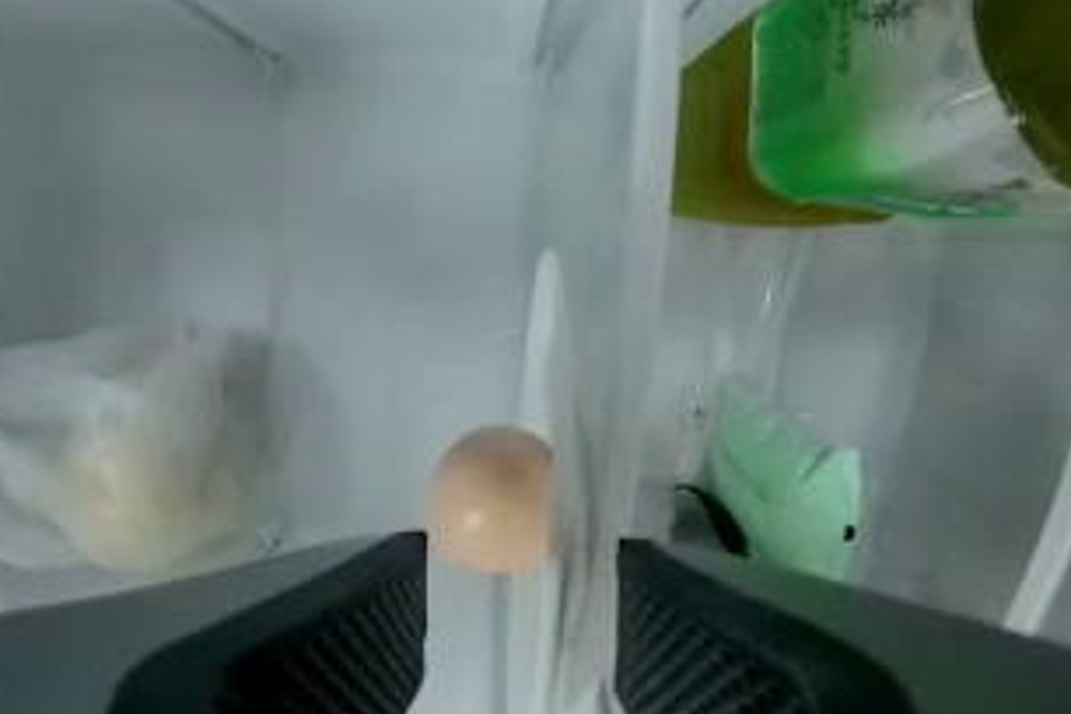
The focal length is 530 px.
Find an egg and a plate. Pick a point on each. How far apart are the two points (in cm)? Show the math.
Egg: at (491, 502), depth: about 12.3 cm
Plate: at (544, 544), depth: about 12.3 cm
Difference in the image plane: about 1.7 cm
Depth difference = 12.3 - 12.3 = 0.0 cm
Straight-line distance = sqrt(difference in the image plane^2 + depth difference^2) = sqrt(1.7^2 + 0.0^2) = 1.7 cm
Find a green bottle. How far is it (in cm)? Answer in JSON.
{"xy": [995, 57], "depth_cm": 9.1}
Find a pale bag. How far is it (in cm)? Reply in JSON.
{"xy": [96, 460], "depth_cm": 22.4}
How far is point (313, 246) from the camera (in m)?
0.38
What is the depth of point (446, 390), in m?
0.40
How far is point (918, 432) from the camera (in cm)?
36.8
